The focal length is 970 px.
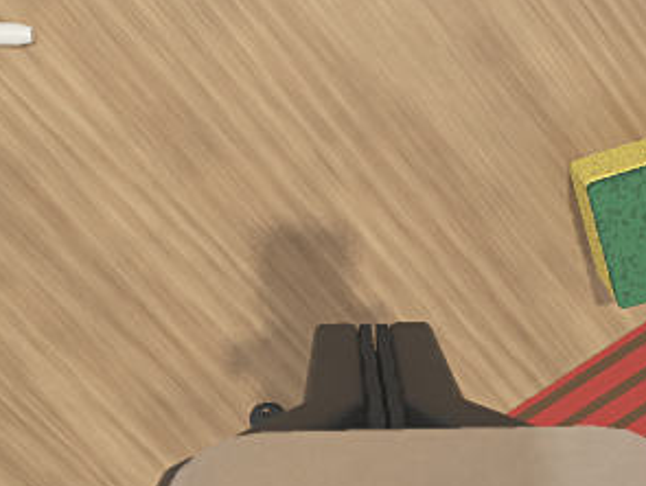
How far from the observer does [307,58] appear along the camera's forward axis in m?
0.44

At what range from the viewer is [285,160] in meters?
0.46

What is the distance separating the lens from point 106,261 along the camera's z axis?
474 mm

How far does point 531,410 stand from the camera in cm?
142.4

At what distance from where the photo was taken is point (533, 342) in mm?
486

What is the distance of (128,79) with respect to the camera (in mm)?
443
